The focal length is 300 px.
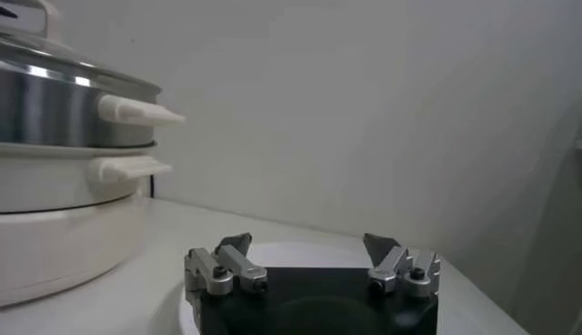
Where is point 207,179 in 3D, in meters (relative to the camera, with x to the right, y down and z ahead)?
(-0.186, 0.024, 0.640)

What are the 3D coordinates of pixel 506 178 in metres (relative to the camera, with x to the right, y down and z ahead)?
(0.430, 0.020, 0.597)

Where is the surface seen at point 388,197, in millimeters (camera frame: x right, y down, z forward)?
(196, 59, 619)

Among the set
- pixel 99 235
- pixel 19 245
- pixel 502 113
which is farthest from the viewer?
pixel 502 113

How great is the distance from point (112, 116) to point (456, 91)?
1.912ft

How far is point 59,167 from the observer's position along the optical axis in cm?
26.4

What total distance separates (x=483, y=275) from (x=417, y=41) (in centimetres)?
50.4

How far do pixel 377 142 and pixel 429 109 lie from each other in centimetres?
11.8

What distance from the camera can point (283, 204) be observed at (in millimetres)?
636

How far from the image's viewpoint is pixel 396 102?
0.590 m

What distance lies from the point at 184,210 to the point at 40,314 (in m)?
0.352

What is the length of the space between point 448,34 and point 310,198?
16.44 inches

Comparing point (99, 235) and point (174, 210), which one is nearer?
point (99, 235)

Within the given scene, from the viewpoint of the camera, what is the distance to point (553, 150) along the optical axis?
1.913 ft

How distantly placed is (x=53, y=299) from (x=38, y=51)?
0.226 metres

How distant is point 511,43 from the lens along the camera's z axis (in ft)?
1.831

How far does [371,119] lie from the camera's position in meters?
0.598

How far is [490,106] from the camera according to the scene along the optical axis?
57.8cm

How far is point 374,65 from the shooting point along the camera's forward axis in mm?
582

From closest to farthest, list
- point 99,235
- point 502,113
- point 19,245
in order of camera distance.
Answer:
point 19,245, point 99,235, point 502,113

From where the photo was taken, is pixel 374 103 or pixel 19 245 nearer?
pixel 19 245

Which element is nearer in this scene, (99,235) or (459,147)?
(99,235)

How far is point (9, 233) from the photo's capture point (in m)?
0.245
